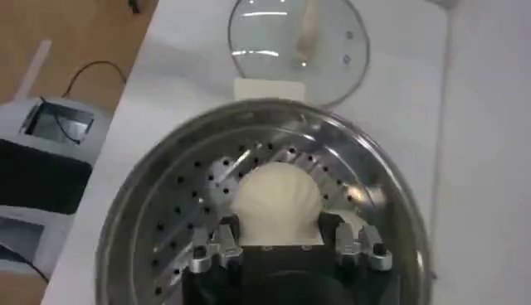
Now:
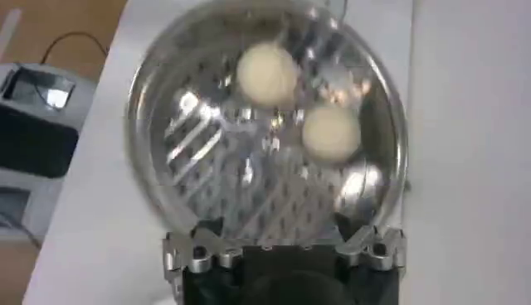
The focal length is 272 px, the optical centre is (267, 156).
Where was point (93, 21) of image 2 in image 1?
[116, 50]
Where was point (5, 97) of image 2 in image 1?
[27, 133]
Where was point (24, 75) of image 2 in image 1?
[47, 109]
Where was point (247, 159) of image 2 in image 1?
hidden
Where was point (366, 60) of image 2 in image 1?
[381, 168]
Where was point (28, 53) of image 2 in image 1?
[54, 85]
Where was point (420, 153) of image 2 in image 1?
[446, 233]
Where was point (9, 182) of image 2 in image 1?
[24, 217]
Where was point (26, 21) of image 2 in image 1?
[56, 52]
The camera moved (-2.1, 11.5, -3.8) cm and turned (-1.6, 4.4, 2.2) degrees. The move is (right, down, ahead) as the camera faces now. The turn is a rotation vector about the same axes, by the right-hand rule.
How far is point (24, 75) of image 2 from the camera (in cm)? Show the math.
Match in image 1: (47, 109)
Lens distortion: small
With the camera's turn undone = (47, 109) rotated by (1.6, -4.4, -2.2) degrees = (7, 107)
Shift in y = 107 - 75 = 32 px
Pixels from centre = 107 - 156 = -49 px
Depth = (focal length * move down - pixels from centre * move ahead) / shift = (272 * 11.5 - (-49) * (-3.8)) / 32 = (3128 - 186.2) / 32 = 2941.8 / 32 = 91.9 cm
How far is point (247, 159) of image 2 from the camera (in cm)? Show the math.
Match in image 1: hidden, so can't triangulate
Estimated depth ~ 33.1 cm
